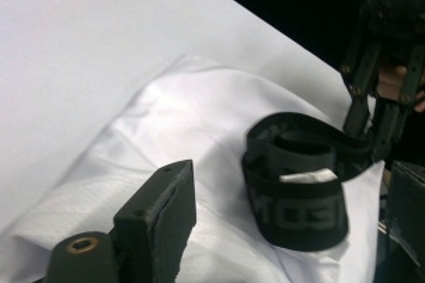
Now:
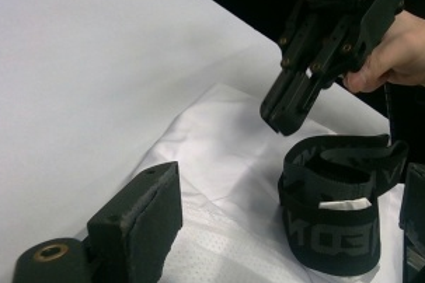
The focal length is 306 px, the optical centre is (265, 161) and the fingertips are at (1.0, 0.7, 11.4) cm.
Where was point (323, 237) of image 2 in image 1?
[288, 212]
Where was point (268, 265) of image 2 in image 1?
[230, 245]
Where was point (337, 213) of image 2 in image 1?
[301, 187]
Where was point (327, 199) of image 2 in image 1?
[289, 172]
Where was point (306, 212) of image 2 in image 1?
[269, 187]
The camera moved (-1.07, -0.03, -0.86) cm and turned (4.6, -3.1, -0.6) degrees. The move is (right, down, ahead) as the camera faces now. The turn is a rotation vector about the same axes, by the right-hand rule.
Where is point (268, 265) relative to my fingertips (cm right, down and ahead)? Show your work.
Same point in image 1: (230, 245)
Lens distortion: small
With the camera's turn undone = (230, 245) rotated by (-4.6, 3.1, 0.6) degrees = (245, 271)
Shift in x = 245 - 268 = -23 px
Pixels from centre = 245 - 265 = -20 px
Depth = (focal length * move right - pixels from centre * move ahead) / shift = (306 * (-1.07) - (-20) * (-0.86)) / (-23) = (-327.42 - 17.2) / (-23) = -344.62 / (-23) = 15.0 cm
Right of the camera = (x - centre x) * depth / focal length = (268 - 265) * 15.0 / 306 = 0.1 cm
Down from the camera = (y - centre y) * depth / focal length = (265 - 161) * 15.0 / 306 = 5.1 cm
From the fingertips = (right, down, depth) - fingertips = (0.1, 5.1, 15.0) - (1.0, 0.7, 11.4) = (-0.9, 4.4, 3.6) cm
Between the fingers? no
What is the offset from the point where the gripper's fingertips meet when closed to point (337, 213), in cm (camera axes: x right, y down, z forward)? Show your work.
Same point in image 1: (301, 187)
Lens distortion: small
With the camera's turn undone = (301, 187) rotated by (-4.6, 3.1, 0.6) degrees = (318, 213)
Shift in x = 318 - 337 = -19 px
Pixels from centre = 318 - 265 = 53 px
Depth = (focal length * move right - pixels from centre * move ahead) / shift = (306 * (-1.07) - 53 * (-0.86)) / (-19) = (-327.42 - (-45.58)) / (-19) = -281.84 / (-19) = 14.8 cm
Right of the camera = (x - centre x) * depth / focal length = (337 - 265) * 14.8 / 306 = 3.5 cm
Down from the camera = (y - centre y) * depth / focal length = (213 - 161) * 14.8 / 306 = 2.5 cm
From the fingertips = (right, down, depth) - fingertips = (3.5, 2.5, 14.8) - (1.0, 0.7, 11.4) = (2.5, 1.8, 3.4) cm
Between the fingers? no
